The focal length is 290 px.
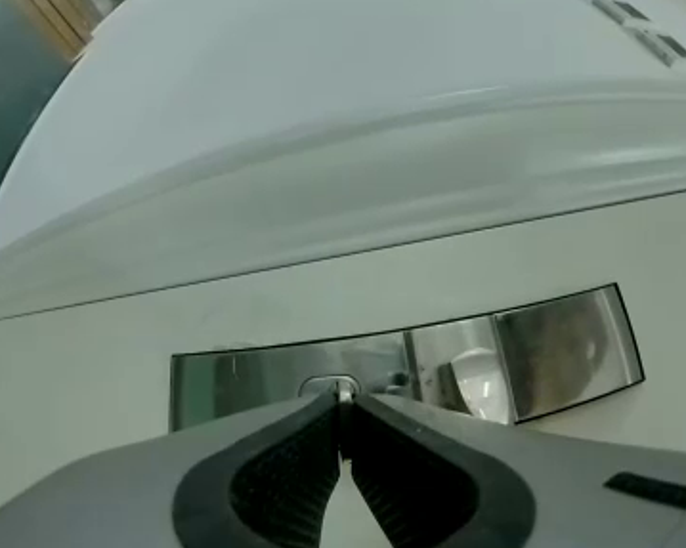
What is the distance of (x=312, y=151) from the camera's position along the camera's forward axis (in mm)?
214

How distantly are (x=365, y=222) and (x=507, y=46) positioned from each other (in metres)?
0.233

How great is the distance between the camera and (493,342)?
6.24 inches

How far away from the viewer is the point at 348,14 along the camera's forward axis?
0.220m

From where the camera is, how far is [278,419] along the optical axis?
85 mm

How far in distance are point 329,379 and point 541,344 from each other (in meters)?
0.130

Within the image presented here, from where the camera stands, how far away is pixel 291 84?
24.5 centimetres

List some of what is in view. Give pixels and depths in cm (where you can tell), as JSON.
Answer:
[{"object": "small metal key", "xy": [339, 386]}, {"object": "lock plate", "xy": [247, 382], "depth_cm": 18.3}]

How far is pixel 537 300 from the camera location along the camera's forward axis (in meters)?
0.165

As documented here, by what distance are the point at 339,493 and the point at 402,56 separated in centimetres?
35.2

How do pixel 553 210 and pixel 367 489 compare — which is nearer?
pixel 367 489

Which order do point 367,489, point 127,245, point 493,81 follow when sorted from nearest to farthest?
point 367,489 < point 493,81 < point 127,245

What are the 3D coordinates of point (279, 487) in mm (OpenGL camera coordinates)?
(-17, -60, -71)

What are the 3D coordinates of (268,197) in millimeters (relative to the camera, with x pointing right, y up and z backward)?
(-58, 60, -217)

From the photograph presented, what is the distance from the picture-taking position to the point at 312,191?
21.1 centimetres

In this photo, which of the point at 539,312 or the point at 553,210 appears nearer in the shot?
the point at 539,312

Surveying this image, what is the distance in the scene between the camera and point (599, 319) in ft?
0.485

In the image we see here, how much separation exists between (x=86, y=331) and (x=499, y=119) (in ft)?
1.385
